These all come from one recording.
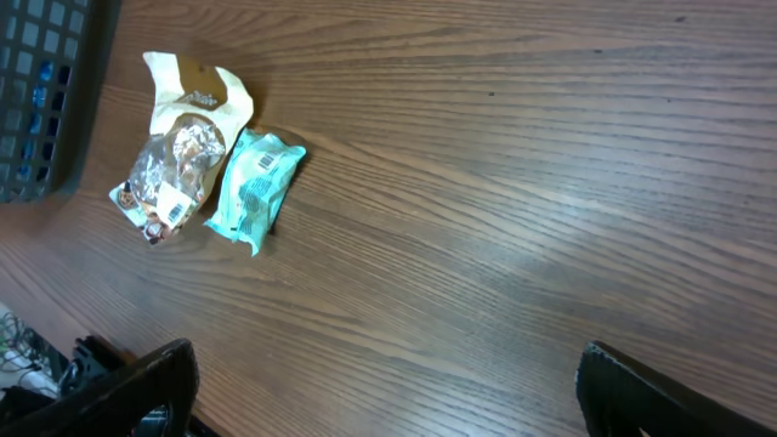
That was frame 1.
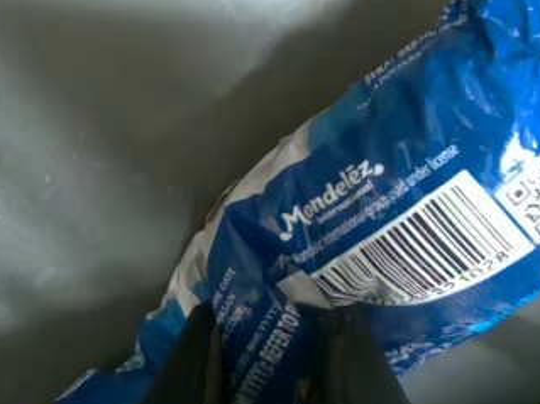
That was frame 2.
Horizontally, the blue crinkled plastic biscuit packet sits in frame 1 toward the left.
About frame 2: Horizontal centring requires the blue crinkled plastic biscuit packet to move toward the left.
